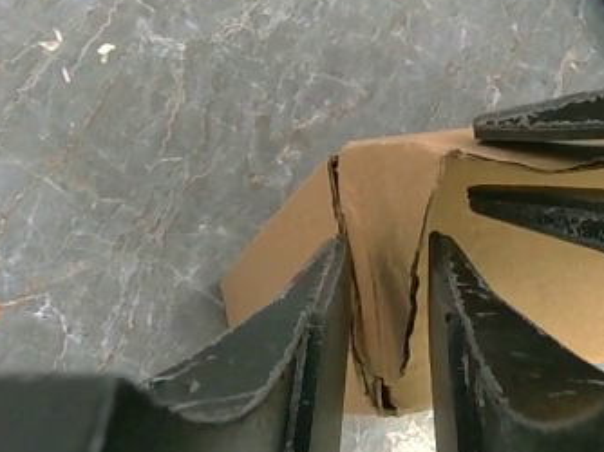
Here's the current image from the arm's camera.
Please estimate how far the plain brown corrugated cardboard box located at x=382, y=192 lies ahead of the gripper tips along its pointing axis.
Approx. 1.1 centimetres.
